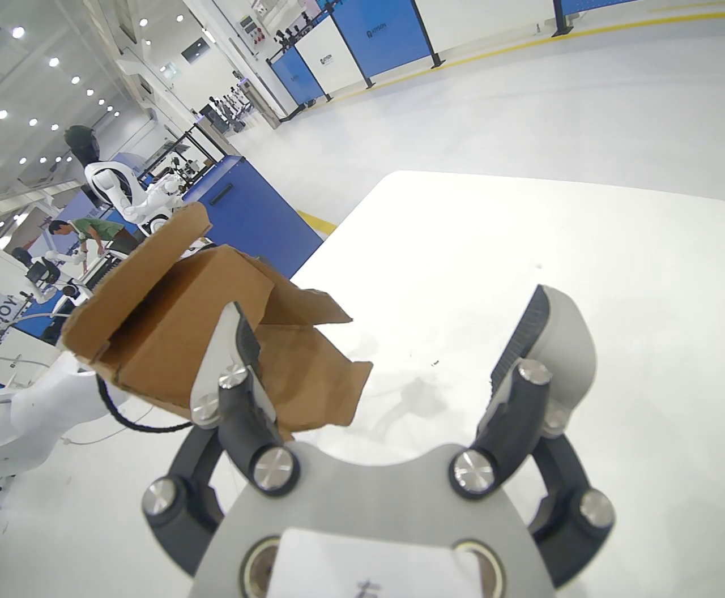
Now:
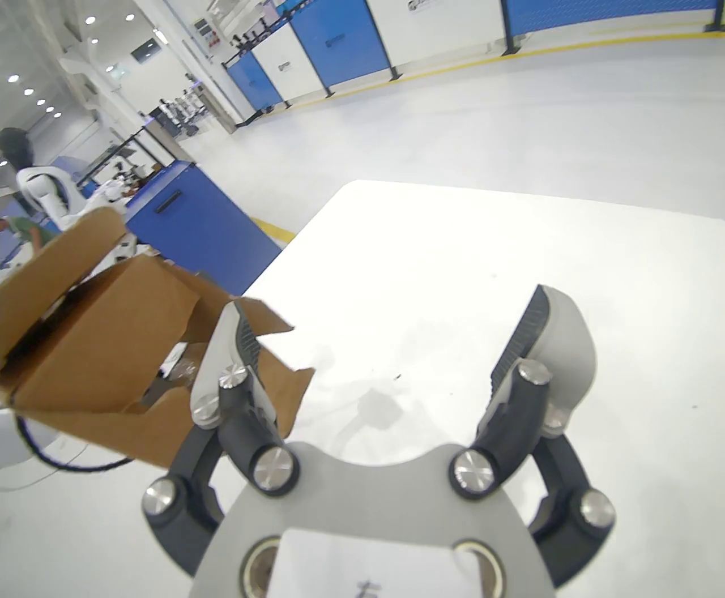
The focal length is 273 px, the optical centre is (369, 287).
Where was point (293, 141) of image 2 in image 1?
[334, 134]
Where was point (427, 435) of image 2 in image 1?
[469, 424]
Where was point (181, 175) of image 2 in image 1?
[232, 169]
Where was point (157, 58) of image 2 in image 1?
[206, 57]
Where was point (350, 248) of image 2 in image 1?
[394, 240]
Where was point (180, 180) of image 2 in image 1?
[231, 174]
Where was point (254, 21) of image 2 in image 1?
[296, 16]
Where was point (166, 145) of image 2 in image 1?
[216, 141]
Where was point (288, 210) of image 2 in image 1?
[328, 202]
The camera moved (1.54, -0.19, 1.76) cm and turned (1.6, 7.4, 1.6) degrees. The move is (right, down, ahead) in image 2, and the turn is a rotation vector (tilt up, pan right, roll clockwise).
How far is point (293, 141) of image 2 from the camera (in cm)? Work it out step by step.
Match in image 1: (334, 134)
Lens distortion: small
Corrected for the turn = (334, 134) rotated by (-1.6, -7.4, -1.6) degrees = (294, 142)
Shift in x = 294 − 293 = 1 px, too small to triangulate
Depth by eye ≈ 355.4 cm
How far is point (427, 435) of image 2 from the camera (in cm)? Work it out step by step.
Match in image 1: (469, 424)
Lens distortion: small
Corrected for the turn = (469, 424) rotated by (-1.6, -7.4, -1.6) degrees = (435, 426)
Shift in y = 426 − 435 = -9 px, too small to triangulate
Depth by eye ≈ 32.3 cm
